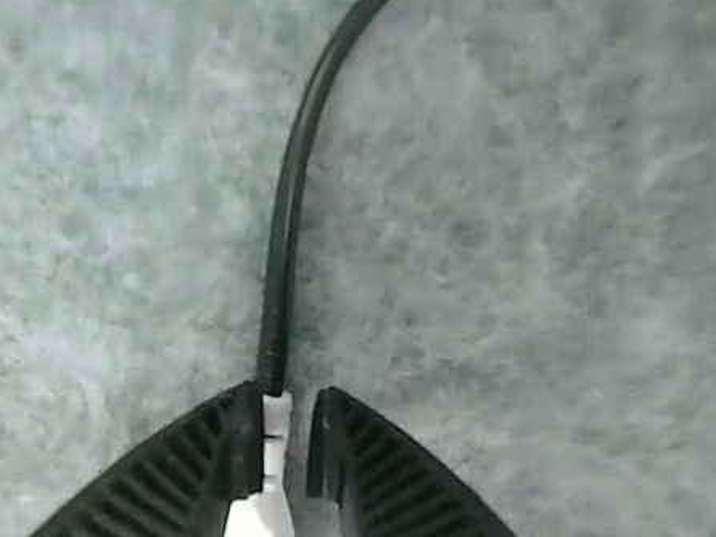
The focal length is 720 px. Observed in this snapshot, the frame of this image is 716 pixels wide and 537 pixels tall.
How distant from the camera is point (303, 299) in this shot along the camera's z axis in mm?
121

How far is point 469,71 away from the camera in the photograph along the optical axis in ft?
0.37

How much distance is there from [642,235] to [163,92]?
0.261 feet

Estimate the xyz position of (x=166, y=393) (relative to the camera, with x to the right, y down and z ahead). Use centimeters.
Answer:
(-3.3, 2.2, 12.5)

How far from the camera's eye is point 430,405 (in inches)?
5.02

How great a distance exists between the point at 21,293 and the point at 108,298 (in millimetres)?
14

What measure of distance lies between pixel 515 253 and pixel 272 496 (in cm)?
5.8

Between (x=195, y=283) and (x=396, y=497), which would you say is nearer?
(x=396, y=497)

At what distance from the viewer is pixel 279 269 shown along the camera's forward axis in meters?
0.12

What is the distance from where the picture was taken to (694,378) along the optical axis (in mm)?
128

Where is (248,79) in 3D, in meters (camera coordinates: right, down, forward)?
(-0.017, -0.029, 0.111)

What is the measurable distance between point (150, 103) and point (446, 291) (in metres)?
0.06

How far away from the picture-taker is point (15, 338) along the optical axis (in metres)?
0.12

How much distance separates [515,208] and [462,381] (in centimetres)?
3.1

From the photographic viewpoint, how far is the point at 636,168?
118 mm

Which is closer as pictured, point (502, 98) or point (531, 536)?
point (502, 98)

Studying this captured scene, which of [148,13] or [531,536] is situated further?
[531,536]

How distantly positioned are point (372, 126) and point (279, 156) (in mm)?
15

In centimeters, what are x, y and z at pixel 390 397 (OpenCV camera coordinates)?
(0.6, 2.3, 12.7)

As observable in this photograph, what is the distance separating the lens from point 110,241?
0.12 metres

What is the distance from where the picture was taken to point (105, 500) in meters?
0.09
